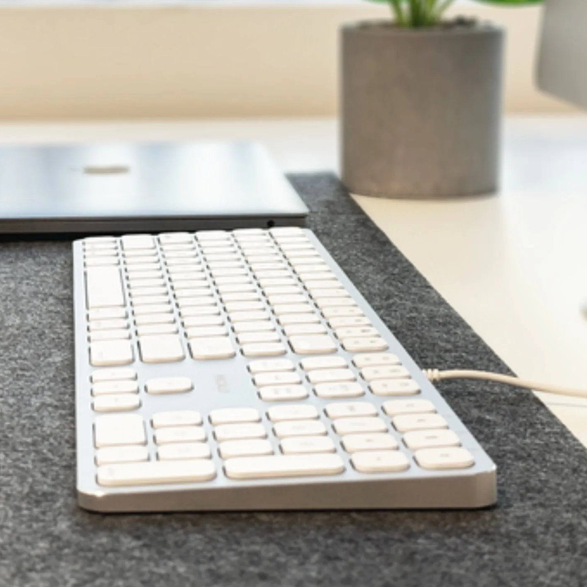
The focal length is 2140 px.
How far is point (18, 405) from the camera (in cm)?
73.4
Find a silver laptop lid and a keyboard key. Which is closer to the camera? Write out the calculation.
Silver laptop lid: pixel (103, 189), depth ≈ 105.0 cm
Keyboard key: pixel (284, 466), depth ≈ 66.4 cm
Depths: 66.4 < 105.0
Answer: keyboard key
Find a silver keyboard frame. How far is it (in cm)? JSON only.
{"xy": [244, 393], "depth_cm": 71.3}
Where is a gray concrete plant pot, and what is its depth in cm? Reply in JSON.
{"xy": [420, 109], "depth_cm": 117.1}
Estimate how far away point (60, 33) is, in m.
1.521
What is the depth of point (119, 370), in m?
0.734
